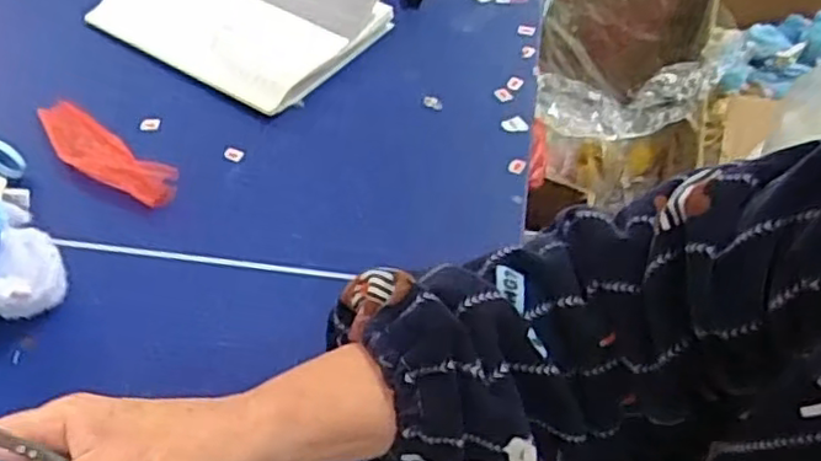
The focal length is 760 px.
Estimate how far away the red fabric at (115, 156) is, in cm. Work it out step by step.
Endpoints: (37, 112), (172, 199)
Actual size ≈ 10.8 cm
Size in pixels = sqrt((172 - 37)^2 + (199 - 112)^2) = 161 px
Depth = focal length * actual size / size in pixels = 760 * 10.8 / 161 = 51.0 cm
